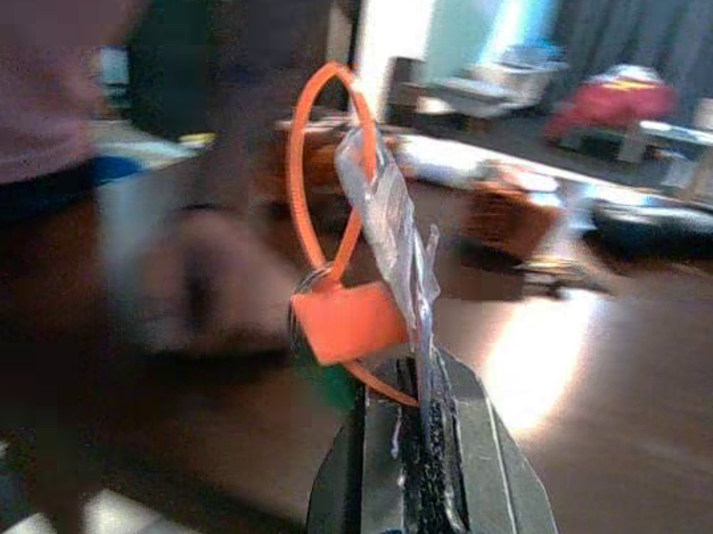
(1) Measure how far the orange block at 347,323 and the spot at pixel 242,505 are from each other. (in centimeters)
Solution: around 18.3 centimeters
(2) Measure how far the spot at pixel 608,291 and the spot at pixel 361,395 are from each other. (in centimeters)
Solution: around 44.2 centimeters
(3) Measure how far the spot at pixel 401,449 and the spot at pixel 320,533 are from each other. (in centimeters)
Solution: around 1.6 centimeters
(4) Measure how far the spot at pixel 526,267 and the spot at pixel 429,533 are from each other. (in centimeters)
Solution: around 46.0 centimeters
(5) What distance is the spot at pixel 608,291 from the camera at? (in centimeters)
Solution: around 47.2 centimeters
